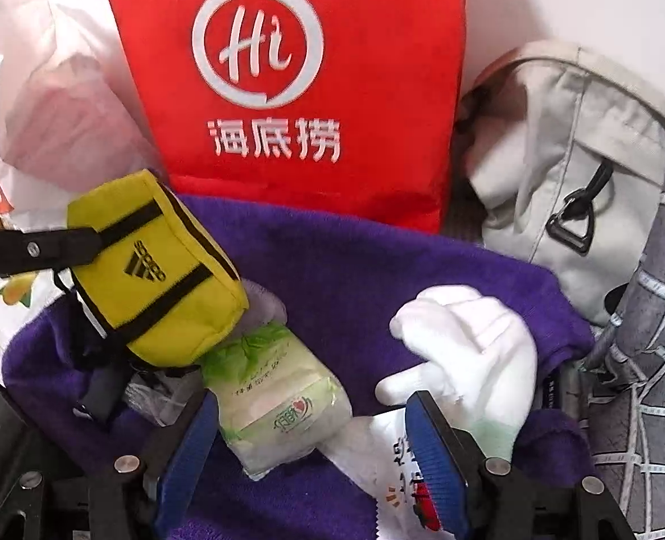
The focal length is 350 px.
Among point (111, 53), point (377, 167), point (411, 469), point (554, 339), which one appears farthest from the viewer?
point (111, 53)

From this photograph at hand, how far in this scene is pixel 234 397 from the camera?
14.6cm

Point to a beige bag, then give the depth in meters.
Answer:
(559, 174), 0.181 meters

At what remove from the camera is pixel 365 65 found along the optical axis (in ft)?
0.544

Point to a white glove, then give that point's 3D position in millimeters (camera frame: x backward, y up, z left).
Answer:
(475, 339), at (-131, -27, -58)

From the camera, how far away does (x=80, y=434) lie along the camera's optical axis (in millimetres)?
146

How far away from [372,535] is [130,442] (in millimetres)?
145

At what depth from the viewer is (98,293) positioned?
0.141 meters

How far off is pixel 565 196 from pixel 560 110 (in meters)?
0.054

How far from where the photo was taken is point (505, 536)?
0.047m

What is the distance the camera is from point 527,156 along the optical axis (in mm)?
189

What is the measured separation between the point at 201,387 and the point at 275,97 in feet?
0.583

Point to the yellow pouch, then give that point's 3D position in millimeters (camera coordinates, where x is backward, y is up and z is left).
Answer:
(156, 282), at (-158, -5, 87)

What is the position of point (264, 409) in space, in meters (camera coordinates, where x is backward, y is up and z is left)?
(-0.133, -0.057, 0.027)

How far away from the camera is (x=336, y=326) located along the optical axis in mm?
217

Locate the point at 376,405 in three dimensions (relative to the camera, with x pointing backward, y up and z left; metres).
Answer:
(-0.179, -0.073, -0.024)

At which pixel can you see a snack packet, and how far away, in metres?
[394, 476], 0.137 metres

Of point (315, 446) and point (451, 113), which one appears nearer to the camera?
point (315, 446)

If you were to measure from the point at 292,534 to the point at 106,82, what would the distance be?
40.5cm

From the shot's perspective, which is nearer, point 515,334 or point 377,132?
point 515,334

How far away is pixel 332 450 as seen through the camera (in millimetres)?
153
